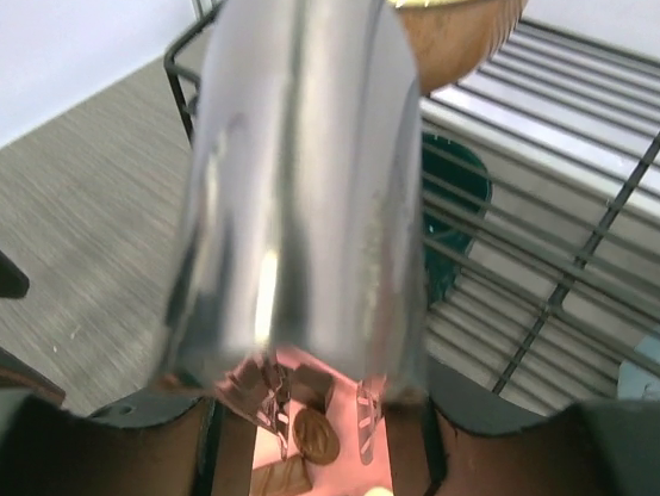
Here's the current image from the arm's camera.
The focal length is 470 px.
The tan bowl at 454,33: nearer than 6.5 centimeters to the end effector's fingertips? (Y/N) N
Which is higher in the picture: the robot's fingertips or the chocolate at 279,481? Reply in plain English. In the picture, the robot's fingertips appear higher than the chocolate at 279,481.
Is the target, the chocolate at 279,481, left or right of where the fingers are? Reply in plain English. Relative to my fingers, the chocolate at 279,481 is on my left.
